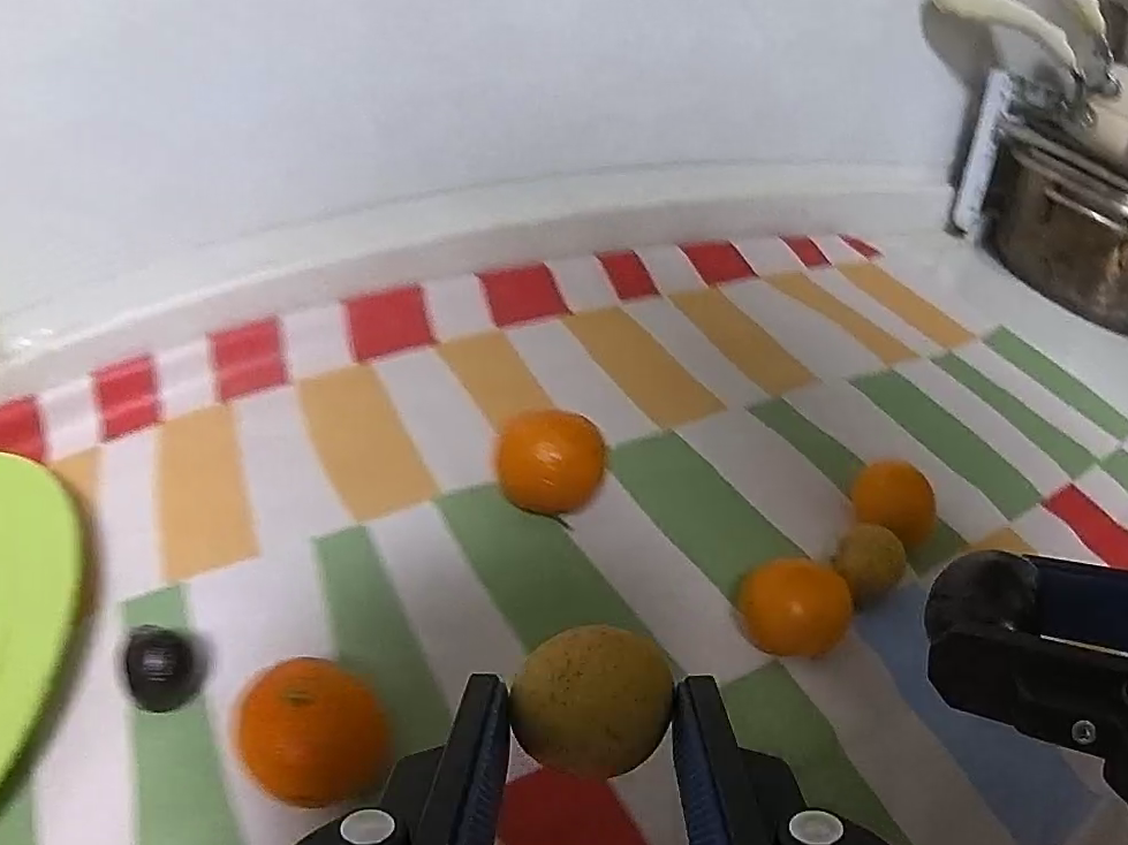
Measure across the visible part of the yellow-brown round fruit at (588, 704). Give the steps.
True span ≈ 2.7 cm
Edge pixels: (572, 774), (608, 625)
Span in pixels = √((608 − 572)² + (774 − 625)²) = 153 px
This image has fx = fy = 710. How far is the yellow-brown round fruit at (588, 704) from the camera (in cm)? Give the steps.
Depth = focal length × true span ÷ span in pixels = 710 × 2.7 ÷ 153 = 12.5 cm
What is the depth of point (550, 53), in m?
0.319
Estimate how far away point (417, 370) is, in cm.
32.8
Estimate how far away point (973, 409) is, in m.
0.341
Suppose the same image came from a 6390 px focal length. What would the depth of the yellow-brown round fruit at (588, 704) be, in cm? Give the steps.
Depth = focal length × true span ÷ span in pixels = 6390 × 2.7 ÷ 153 = 112.8 cm
